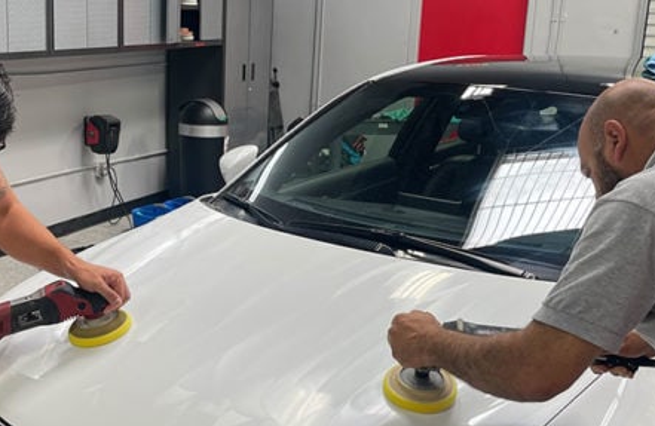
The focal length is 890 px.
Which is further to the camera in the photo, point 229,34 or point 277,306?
point 229,34

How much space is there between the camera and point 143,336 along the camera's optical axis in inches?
74.2

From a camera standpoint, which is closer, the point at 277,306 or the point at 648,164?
the point at 648,164

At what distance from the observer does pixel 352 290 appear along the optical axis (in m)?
2.04

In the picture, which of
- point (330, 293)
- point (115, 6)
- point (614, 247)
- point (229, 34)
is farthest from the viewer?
point (229, 34)

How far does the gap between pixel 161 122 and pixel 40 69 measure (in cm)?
160

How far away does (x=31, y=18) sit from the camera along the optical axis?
5.10 metres

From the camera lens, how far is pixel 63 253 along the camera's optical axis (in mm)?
2148

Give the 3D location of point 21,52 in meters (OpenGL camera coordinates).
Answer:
(-1.76, 0.92, -5.07)

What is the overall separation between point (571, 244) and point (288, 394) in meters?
0.90

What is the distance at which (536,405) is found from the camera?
162 centimetres

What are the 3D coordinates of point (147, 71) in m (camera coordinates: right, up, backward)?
(-1.40, 1.10, -6.91)

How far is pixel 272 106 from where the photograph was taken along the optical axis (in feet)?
27.0

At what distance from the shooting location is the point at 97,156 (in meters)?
6.37

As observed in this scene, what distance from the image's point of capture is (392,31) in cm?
819

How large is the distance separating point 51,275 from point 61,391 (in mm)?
643

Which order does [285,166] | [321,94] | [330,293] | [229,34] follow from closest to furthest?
[330,293]
[285,166]
[229,34]
[321,94]

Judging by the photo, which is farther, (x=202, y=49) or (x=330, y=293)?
(x=202, y=49)

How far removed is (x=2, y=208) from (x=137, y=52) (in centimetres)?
456

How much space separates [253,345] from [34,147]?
172 inches

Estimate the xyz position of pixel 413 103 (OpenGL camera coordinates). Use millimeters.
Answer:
(272, 348, -2857)

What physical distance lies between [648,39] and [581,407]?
6424 millimetres

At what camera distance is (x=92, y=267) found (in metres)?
2.05
